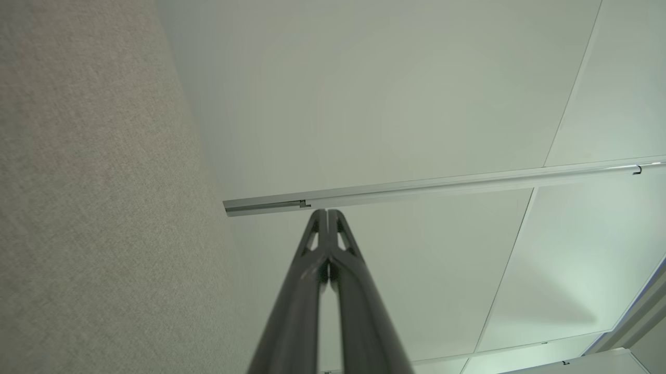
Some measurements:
(1) Who's closer to the camera, the point at x=100, y=173 or the point at x=213, y=300? Answer in a sentence.
Solution: Between the point at x=100, y=173 and the point at x=213, y=300, the one more in the foreground is the point at x=100, y=173.
(2) The point at x=146, y=139 closer than 0.11 m to the lens?
Solution: no
(3) How much distance separates the camera from the point at x=553, y=19? Answer in a sentence.
Solution: The depth at the point at x=553, y=19 is 0.620 m.
(4) Can you tell me whether the point at x=342, y=22 or the point at x=319, y=145 is closer to the camera? Answer in a sentence.
Solution: In the depth comparison of the point at x=342, y=22 and the point at x=319, y=145, the closer one is the point at x=342, y=22.
(5) Work out how far the point at x=146, y=139 is from the point at x=319, y=145. Answer in a sentence.
Solution: The straight-line distance between the point at x=146, y=139 and the point at x=319, y=145 is 0.502 m.
(6) Tell me how far it is between the point at x=106, y=128 and the point at x=342, y=22. Answer in a sentence.
Solution: From the point at x=106, y=128 to the point at x=342, y=22 it is 0.550 m.
(7) How far are the point at x=213, y=300 and the point at x=553, y=19 from each other? Answer in a sentence.
Solution: The vector from the point at x=213, y=300 to the point at x=553, y=19 has a length of 0.982 m.
(8) depth from camera for the point at x=106, y=128
Answer in a sentence.
Solution: Along the camera's viewing axis, the point at x=106, y=128 is 0.184 m out.
